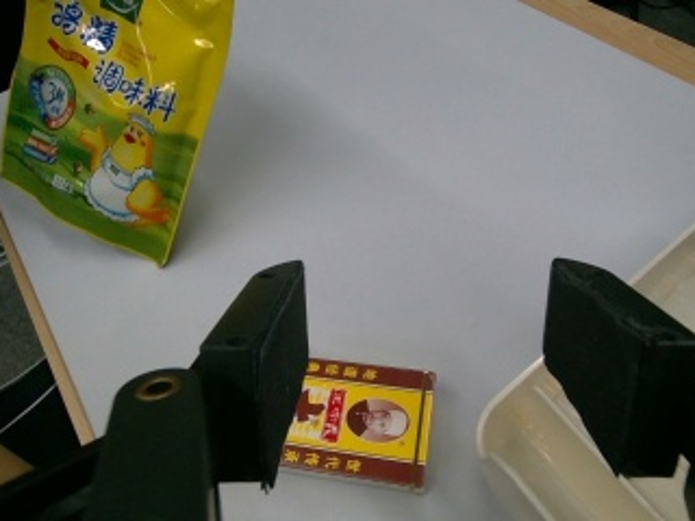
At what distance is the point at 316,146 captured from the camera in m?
0.394

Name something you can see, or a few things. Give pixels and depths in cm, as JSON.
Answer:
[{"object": "pouch", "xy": [109, 120], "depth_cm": 33.5}]

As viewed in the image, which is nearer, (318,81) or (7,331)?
(318,81)

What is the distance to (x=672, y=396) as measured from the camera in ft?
0.215

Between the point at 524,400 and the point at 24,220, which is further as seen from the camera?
the point at 24,220

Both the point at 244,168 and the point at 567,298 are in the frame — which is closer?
the point at 567,298

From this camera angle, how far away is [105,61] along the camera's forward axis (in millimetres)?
328

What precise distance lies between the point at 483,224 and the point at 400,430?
0.158 meters

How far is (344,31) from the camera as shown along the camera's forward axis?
1.576 ft

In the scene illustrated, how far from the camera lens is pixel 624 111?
1.188 feet

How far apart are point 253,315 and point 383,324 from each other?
8.88 inches

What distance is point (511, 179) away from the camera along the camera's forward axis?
345mm

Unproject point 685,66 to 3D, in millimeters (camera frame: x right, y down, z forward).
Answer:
(304, -175, 398)

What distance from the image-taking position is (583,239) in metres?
0.307

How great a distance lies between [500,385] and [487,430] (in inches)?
2.46

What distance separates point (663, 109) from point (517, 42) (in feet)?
0.478

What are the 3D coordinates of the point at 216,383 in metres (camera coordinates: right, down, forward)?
(-0.019, 0.018, 0.070)

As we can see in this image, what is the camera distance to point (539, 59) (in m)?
0.413
